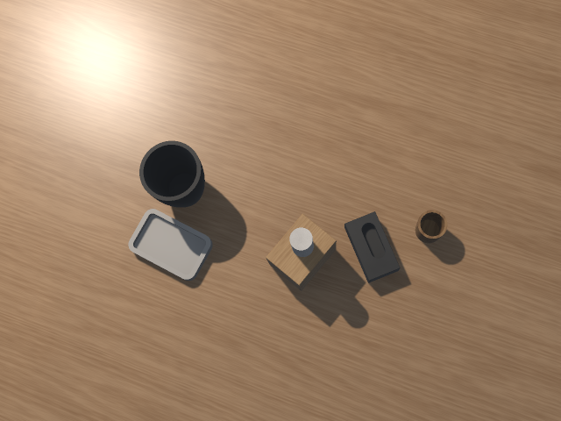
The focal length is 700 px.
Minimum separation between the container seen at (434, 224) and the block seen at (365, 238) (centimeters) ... 4
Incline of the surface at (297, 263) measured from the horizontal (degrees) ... 0
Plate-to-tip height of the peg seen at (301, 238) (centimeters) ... 5
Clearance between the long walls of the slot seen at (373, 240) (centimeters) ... 2
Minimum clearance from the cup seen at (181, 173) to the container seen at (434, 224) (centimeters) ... 27
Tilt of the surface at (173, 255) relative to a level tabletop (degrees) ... 0
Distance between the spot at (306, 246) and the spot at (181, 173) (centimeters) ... 23
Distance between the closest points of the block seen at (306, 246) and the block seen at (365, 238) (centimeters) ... 2
